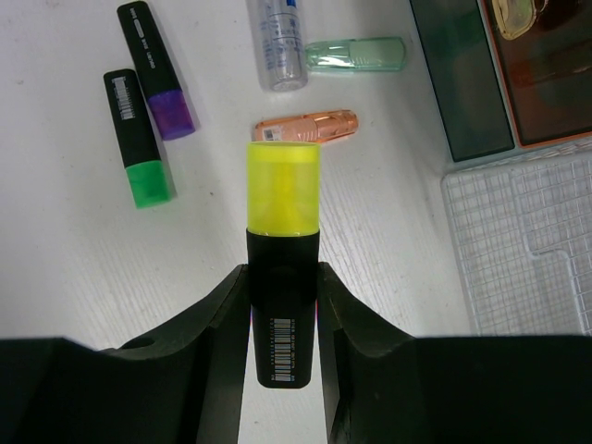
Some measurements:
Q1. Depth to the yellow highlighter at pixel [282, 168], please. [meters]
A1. The camera is 0.122 meters from the yellow highlighter at pixel [282, 168].

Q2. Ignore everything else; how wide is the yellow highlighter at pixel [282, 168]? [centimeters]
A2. My estimate is 2.5 centimeters.

